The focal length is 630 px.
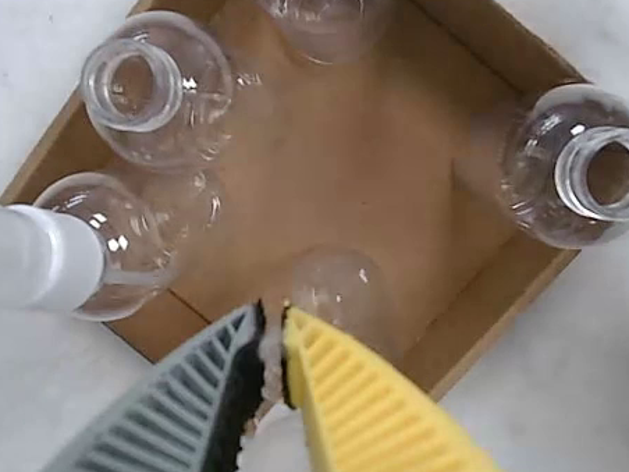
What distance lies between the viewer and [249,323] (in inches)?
4.82

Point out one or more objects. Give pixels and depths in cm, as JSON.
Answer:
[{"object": "cardboard box", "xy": [482, 300], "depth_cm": 22.8}]

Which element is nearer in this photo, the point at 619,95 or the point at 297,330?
the point at 297,330

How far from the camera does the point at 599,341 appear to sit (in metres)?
0.256

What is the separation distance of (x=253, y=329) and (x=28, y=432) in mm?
207

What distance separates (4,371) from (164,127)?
0.183m

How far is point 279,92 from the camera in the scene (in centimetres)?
25.1

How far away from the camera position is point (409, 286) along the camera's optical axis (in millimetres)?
259

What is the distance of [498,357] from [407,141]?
3.81 inches

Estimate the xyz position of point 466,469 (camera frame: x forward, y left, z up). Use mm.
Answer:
(91, -22, -33)

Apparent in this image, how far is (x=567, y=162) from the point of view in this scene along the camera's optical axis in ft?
0.462

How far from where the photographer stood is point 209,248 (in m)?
0.264

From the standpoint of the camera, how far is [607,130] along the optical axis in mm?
137

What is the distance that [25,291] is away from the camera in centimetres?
12.6

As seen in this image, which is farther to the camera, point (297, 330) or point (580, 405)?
point (580, 405)

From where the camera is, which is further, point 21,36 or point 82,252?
point 21,36

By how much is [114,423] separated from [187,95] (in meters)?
0.085

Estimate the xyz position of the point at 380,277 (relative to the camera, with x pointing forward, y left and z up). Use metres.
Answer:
(0.260, -0.027, -0.017)
